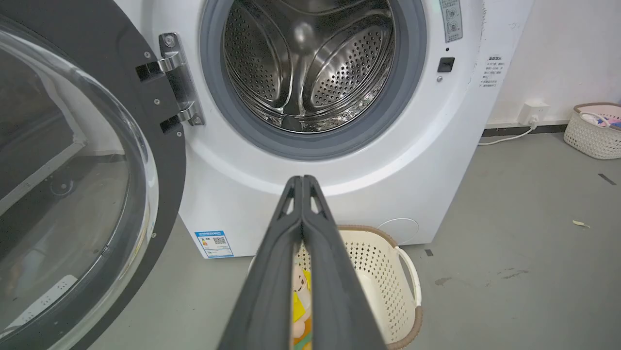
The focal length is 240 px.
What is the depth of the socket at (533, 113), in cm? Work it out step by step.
True span ≈ 11.6 cm
Edges: (519, 113), (547, 113)
Span in the image = 547 − 519 = 28 px
Distance from the camera = focal length × true span / span in the image = 240 × 11.6 / 28 = 99.4 cm
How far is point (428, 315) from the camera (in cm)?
51.5
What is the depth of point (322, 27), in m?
0.65
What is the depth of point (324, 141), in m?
0.46
